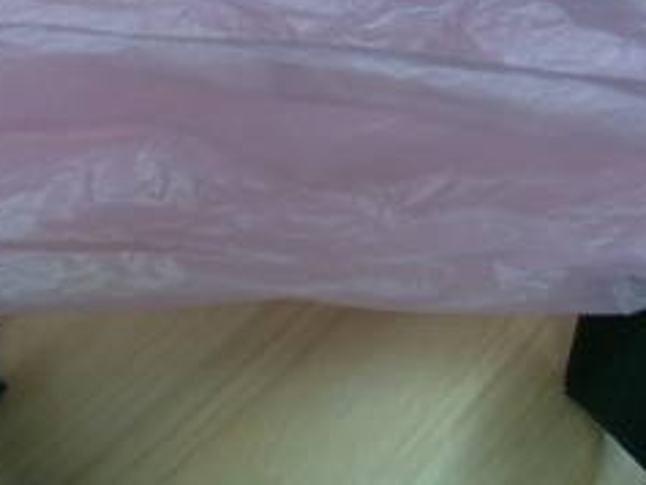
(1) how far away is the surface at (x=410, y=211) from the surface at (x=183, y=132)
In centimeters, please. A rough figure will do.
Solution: ~4 centimeters.
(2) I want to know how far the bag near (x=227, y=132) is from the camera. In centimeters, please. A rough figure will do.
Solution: ~10 centimeters.
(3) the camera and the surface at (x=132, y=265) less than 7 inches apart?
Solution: Yes.
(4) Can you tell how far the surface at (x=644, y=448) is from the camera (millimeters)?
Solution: ~82 millimeters.
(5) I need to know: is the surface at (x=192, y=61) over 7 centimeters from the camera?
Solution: Yes.
